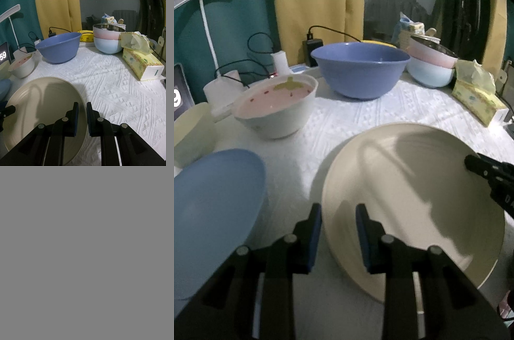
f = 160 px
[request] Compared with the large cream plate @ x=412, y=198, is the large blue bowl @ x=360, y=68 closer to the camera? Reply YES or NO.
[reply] NO
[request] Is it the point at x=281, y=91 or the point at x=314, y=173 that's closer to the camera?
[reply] point at x=314, y=173
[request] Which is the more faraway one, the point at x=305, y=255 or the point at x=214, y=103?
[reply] point at x=214, y=103
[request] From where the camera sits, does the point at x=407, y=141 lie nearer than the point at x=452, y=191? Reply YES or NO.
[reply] NO
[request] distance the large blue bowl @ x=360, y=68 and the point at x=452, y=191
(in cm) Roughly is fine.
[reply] 19
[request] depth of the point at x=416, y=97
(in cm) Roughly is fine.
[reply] 27
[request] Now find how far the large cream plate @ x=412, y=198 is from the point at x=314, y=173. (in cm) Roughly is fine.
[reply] 11
